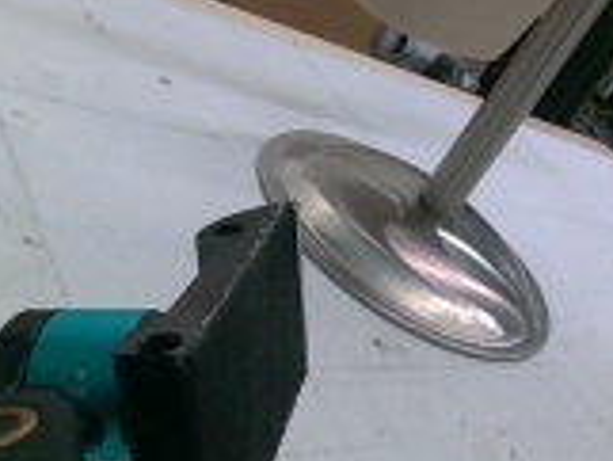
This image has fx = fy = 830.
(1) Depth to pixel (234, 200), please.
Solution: 31.3 cm
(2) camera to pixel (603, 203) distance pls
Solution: 58.4 cm
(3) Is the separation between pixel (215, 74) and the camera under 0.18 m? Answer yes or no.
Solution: no
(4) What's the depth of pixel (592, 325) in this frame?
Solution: 39.4 cm
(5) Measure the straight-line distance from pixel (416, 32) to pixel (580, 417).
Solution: 18.1 cm
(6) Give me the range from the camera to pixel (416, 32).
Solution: 36.7 cm
